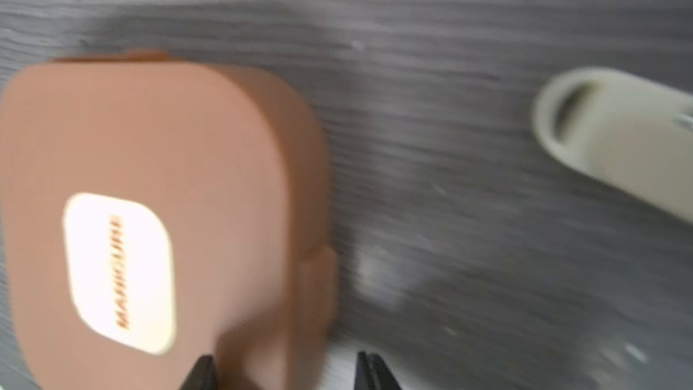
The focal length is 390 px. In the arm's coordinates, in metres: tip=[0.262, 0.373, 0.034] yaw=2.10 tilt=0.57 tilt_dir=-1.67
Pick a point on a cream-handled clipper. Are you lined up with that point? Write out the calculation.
Cream-handled clipper: at (661, 128)
Spot straight below the gripper: (305, 370)
Gap right in the picture ≈ 0.066 m
Gap up in the picture ≈ 0.057 m
Picture right, in the arm's axes = (cos(yaw), sin(yaw)) = (cos(2.10), sin(2.10)) = (-0.505, 0.863)
Picture up, in the arm's axes = (-sin(yaw), cos(yaw)) = (-0.863, -0.505)
Move = gap right × picture right + gap up × picture up = 0.066 × (-0.505, 0.863) + 0.057 × (-0.863, -0.505) = (-0.083, 0.028) m
Goal = tip + move = (0.262, 0.373) + (-0.083, 0.028) = (0.179, 0.401) m
Length of the move = √((-0.083)² + 0.028²) = 0.088 m
Lined up (within 0.02 m)? 0.088 ≥ 0.02, so no
